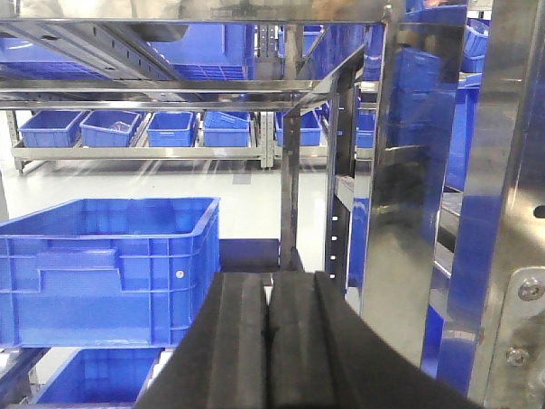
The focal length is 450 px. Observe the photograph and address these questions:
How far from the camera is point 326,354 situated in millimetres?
84

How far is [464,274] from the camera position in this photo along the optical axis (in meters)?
0.302

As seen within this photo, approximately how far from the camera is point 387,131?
23.3 centimetres

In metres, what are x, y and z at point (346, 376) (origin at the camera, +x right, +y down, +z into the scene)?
(0.012, 0.029, 0.076)

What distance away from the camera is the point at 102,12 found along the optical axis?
0.724ft

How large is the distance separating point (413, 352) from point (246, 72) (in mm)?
475

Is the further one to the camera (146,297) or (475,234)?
(146,297)

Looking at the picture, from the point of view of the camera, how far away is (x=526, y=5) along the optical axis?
22.8 centimetres

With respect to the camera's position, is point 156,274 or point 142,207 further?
point 142,207

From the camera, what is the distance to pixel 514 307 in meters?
0.294

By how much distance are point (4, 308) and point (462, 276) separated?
1.962 ft

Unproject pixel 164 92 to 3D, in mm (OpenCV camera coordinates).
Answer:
(-169, -176, 692)

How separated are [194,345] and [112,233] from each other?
0.962m

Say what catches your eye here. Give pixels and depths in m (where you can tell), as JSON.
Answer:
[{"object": "broad mirror-bright steel column", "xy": [508, 191]}, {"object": "blue tub", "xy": [98, 268], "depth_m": 0.606}]

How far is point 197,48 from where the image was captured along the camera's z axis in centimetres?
61.3

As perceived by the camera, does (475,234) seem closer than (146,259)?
Yes

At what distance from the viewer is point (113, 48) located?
43.7cm

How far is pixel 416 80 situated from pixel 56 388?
683 millimetres
